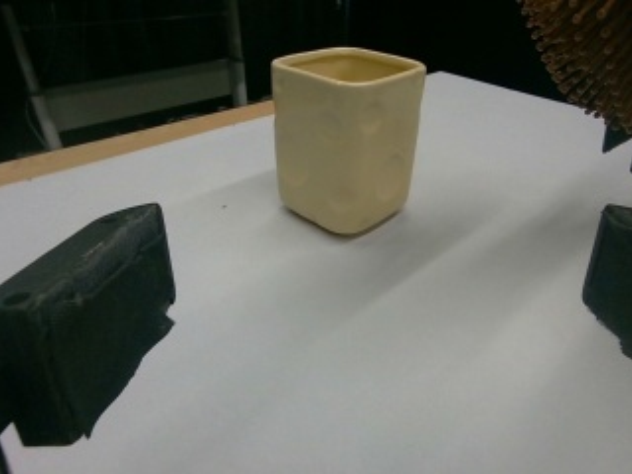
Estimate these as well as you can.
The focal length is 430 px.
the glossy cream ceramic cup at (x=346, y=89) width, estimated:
96 mm
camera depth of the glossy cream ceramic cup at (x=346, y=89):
240 mm
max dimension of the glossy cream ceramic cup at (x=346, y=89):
136 mm
